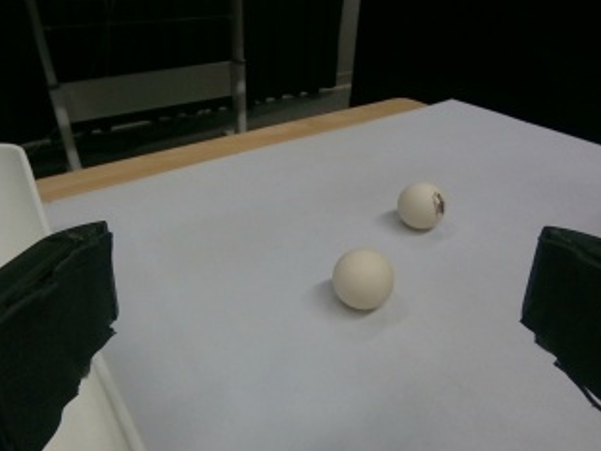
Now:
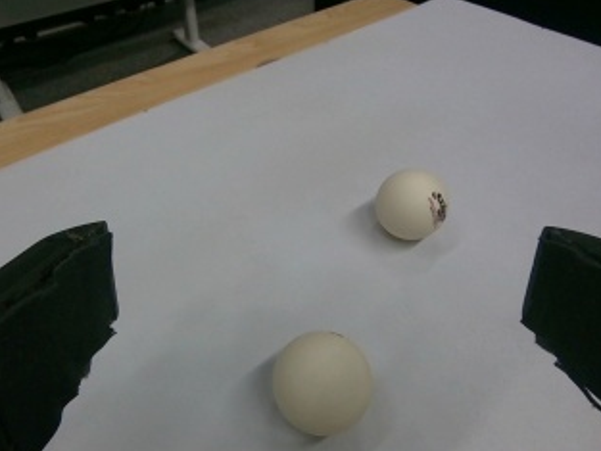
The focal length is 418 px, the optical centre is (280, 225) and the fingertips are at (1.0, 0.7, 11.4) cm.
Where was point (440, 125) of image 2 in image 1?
[445, 173]
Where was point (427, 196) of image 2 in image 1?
[430, 195]
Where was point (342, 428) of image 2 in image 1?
[375, 304]
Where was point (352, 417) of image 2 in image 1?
[382, 296]
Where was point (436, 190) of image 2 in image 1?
[437, 191]
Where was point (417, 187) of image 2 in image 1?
[424, 189]
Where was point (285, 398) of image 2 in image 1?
[341, 283]
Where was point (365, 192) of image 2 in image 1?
[389, 204]
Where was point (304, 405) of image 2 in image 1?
[353, 286]
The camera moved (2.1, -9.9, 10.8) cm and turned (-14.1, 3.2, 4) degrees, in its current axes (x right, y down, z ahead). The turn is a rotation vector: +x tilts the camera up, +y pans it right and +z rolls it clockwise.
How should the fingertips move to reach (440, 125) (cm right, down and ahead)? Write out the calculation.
Same point in image 1: (445, 173)
Lens distortion: small
With the camera's turn undone = (445, 173) rotated by (14.1, -3.2, -4) degrees = (421, 54)
Parallax in y = 54 - 125 = -71 px
Pixels from centre = 54 - 225 = -171 px
Depth = (focal length · move down - pixels from centre · move ahead) / parallax = (418 · (-9.9) - (-171) · 10.8) / (-71) = (-4138.2 - (-1846.8)) / (-71) = -2291.4 / (-71) = 32.3 cm
Right of the camera = (x - centre x) · depth / focal length = (440 - 280) · 32.3 / 418 = 12.4 cm
Down from the camera = (y - centre y) · depth / focal length = (125 - 225) · 32.3 / 418 = -7.7 cm
From the fingertips = (right, down, depth) - fingertips = (12.4, -7.7, 32.3) - (1.0, 0.7, 11.4) = (11.4, -8.4, 20.9) cm
Between the fingers? no
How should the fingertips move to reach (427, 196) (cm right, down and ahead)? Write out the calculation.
Same point in image 1: (430, 195)
Lens distortion: small
With the camera's turn undone = (430, 195) rotated by (14.1, -3.2, -4) degrees = (405, 79)
Parallax in y = 79 - 196 = -117 px
Pixels from centre = 79 - 225 = -146 px
Depth = (focal length · move down - pixels from centre · move ahead) / parallax = (418 · (-9.9) - (-146) · 10.8) / (-117) = (-4138.2 - (-1576.8)) / (-117) = -2561.4 / (-117) = 21.9 cm
Right of the camera = (x - centre x) · depth / focal length = (427 - 280) · 21.9 / 418 = 7.7 cm
Down from the camera = (y - centre y) · depth / focal length = (196 - 225) · 21.9 / 418 = -1.5 cm
From the fingertips = (right, down, depth) - fingertips = (7.7, -1.5, 21.9) - (1.0, 0.7, 11.4) = (6.7, -2.2, 10.5) cm
Between the fingers? no
